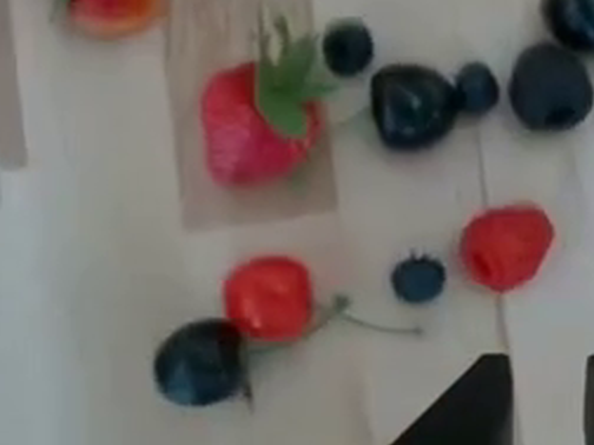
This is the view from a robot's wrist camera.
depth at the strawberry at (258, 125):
8.2 in
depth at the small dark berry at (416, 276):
8.3 in
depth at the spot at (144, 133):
9.5 in
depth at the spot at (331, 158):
9.0 in
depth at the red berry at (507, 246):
7.7 in
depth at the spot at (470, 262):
8.1 in
